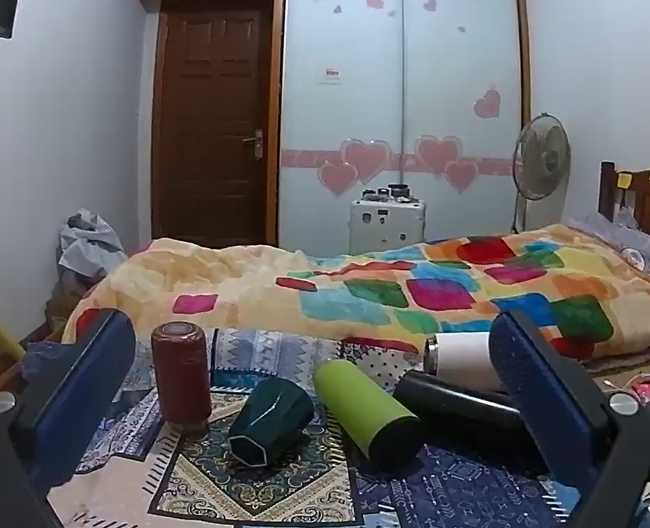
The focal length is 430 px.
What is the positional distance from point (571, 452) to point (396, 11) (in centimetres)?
252.2

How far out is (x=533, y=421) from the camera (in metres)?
0.096

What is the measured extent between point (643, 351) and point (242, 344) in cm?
97.8

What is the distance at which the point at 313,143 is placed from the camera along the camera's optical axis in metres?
2.276

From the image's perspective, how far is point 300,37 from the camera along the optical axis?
6.956 ft

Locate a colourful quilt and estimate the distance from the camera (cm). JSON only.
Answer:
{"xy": [416, 290], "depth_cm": 102.0}

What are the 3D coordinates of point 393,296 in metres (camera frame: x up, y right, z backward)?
(-0.076, 0.157, -0.977)

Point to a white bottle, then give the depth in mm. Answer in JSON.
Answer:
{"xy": [461, 354], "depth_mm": 510}

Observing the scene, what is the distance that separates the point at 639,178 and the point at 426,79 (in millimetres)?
1321

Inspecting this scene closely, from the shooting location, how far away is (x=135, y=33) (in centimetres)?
237.5

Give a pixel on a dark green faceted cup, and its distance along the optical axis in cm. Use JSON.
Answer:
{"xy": [268, 423], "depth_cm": 39.5}

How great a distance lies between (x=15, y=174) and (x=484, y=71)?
2479mm

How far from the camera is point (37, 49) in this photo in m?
1.322

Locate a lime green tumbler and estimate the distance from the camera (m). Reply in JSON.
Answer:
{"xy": [368, 409], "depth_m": 0.416}

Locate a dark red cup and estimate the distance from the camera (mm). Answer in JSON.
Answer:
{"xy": [180, 375], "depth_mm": 417}

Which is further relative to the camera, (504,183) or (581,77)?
(504,183)

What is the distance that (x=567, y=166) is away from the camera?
189.0cm

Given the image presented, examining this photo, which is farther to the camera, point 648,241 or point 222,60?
point 222,60

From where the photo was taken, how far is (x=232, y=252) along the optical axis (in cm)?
116.6

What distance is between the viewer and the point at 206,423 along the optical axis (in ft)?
1.470

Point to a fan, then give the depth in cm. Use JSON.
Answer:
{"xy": [540, 159], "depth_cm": 182.0}

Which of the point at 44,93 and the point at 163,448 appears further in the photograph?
the point at 44,93

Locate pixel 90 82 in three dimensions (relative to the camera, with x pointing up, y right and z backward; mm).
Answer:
(931, -1271, -1884)
